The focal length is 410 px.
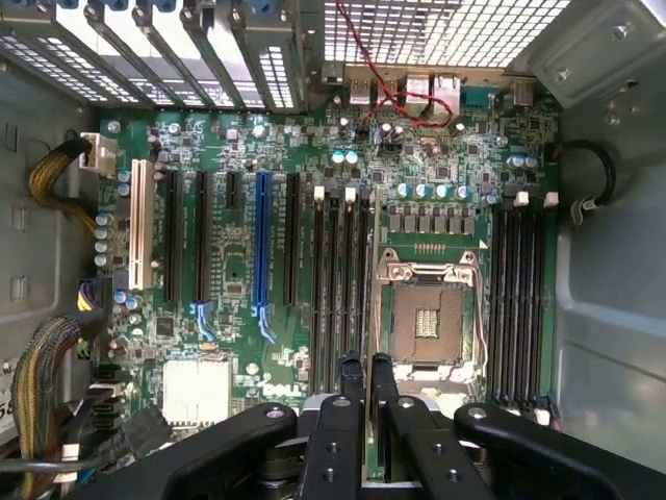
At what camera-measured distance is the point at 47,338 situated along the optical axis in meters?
0.203

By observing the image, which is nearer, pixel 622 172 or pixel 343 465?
pixel 343 465

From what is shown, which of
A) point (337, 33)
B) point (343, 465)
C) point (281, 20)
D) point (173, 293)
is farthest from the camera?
point (173, 293)

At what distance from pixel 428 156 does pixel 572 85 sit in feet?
0.310

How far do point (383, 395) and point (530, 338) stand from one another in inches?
8.11

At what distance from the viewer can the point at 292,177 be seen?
0.908 ft

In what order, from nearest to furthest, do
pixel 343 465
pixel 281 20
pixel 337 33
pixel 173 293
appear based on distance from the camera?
1. pixel 343 465
2. pixel 281 20
3. pixel 337 33
4. pixel 173 293

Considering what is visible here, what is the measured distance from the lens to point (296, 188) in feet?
0.908

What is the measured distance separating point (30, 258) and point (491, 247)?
0.290 metres

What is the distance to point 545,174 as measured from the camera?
0.289 m

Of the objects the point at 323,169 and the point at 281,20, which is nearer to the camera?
the point at 281,20

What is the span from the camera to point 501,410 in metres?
0.105

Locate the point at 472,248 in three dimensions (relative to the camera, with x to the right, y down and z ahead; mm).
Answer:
(99, -4, 287)

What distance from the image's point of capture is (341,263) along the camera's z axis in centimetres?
28.4

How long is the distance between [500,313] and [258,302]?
0.549 ft

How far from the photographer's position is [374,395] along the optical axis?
13.3 centimetres

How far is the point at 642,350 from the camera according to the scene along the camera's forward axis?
20.8cm

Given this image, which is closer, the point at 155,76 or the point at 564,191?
the point at 155,76

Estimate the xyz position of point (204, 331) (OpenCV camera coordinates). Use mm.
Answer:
(-84, 50, 268)

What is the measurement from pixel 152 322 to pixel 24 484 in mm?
109

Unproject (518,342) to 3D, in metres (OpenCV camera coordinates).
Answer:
(0.130, 0.061, 0.285)

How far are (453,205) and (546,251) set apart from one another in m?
0.074

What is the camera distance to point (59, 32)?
0.597 ft
